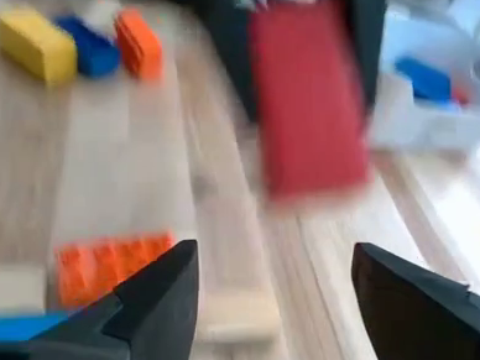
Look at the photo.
Would pushing the yellow block near <34, 42> to the left, as seen from the camera, move it toward the orange block near <135, 38>? Answer: No.
Would pushing the orange block near <135, 38> to the left, as seen from the camera, move it toward the yellow block near <34, 42>? Answer: Yes.
Which way should a virtual pan shift the view, right or left, so that the blue block near <97, 51> drifts toward the centre? Answer: Left.
